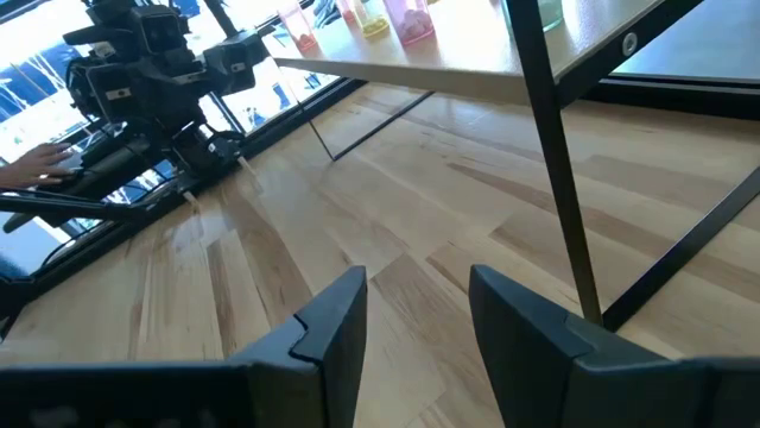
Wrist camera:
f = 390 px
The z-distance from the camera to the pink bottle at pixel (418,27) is 22.7 cm.
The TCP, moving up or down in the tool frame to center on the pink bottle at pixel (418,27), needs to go 7.9 cm up.
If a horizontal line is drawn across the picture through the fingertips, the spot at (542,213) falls above it.
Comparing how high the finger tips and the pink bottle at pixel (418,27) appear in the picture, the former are lower.
